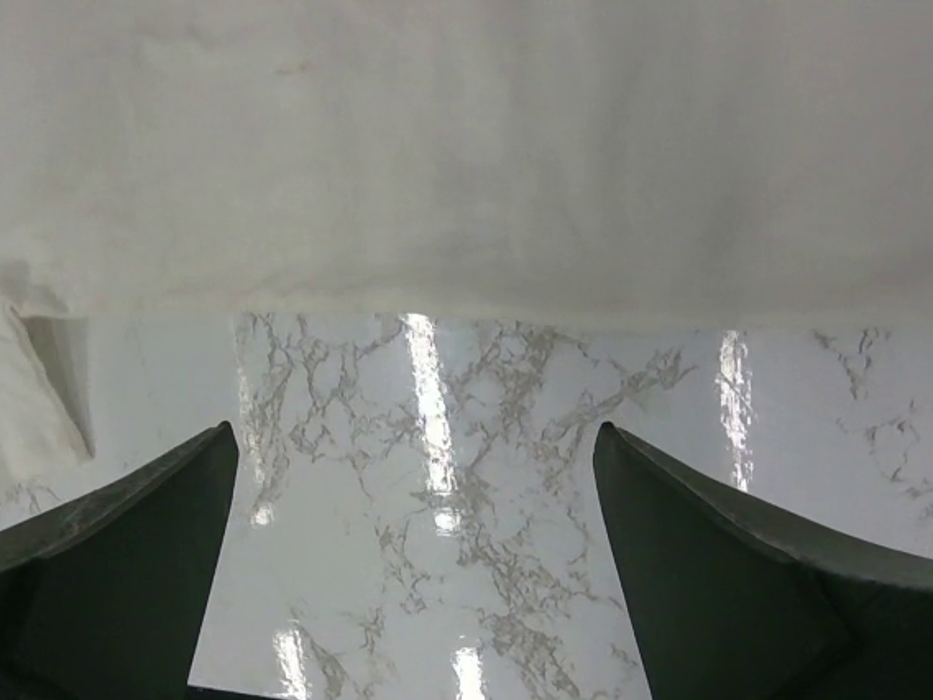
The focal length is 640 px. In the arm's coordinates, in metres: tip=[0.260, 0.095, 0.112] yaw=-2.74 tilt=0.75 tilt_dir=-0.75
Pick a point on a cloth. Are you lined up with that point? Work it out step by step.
Cloth: at (641, 142)
Going straight down, the gripper lands at: (508, 358)
Gap right in the image ≈ 0.044 m
Gap up in the image ≈ 0.076 m
Image right, in the arm's axes = (cos(yaw), sin(yaw)) = (cos(-2.74), sin(-2.74)) = (-0.920, -0.391)
Image up, in the arm's axes = (-sin(yaw), cos(yaw)) = (0.391, -0.920)
Move = gap right × image right + gap up × image up = 0.044 × (-0.920, -0.391) + 0.076 × (0.391, -0.920) = (-0.011, -0.087) m
Target = tip + move = (0.260, 0.095) + (-0.011, -0.087) = (0.249, 0.008) m
Distance to move = √((-0.011)² + (-0.087)²) = 0.088 m
Lined up (within 0.02 m)? 0.088 ≥ 0.02, so no
